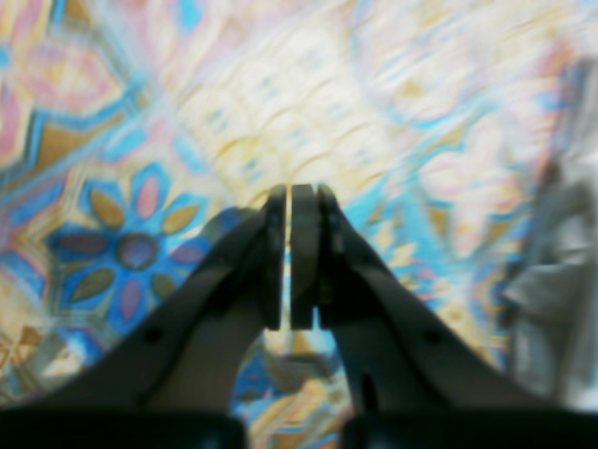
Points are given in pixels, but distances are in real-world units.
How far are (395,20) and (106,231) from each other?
0.602 ft

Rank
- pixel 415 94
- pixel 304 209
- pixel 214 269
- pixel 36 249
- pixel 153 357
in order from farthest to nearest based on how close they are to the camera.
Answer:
1. pixel 415 94
2. pixel 36 249
3. pixel 304 209
4. pixel 214 269
5. pixel 153 357

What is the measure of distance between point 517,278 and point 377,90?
0.531 feet

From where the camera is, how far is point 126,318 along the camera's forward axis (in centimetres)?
14.9

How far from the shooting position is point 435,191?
0.203 metres

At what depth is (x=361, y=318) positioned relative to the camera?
8.0 cm

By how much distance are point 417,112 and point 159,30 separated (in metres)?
0.139

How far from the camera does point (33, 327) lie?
137mm

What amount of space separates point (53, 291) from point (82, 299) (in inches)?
0.44

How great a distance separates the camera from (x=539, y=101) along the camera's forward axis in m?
0.229

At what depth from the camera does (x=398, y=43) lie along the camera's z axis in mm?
189

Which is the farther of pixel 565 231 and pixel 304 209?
pixel 565 231

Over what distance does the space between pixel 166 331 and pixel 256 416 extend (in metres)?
0.133

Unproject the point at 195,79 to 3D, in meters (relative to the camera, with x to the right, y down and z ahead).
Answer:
(-0.047, -0.066, 0.154)

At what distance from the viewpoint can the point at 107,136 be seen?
0.469 ft

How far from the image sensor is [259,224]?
9.8 cm

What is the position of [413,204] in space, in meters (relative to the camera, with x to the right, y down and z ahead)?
(0.067, -0.012, 0.198)

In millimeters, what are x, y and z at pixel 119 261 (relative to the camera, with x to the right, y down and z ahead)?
(-78, 16, 147)

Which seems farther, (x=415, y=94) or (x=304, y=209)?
(x=415, y=94)

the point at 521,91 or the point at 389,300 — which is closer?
the point at 389,300

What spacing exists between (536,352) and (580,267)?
65mm

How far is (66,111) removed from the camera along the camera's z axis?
138mm

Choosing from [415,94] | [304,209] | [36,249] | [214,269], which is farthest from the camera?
[415,94]
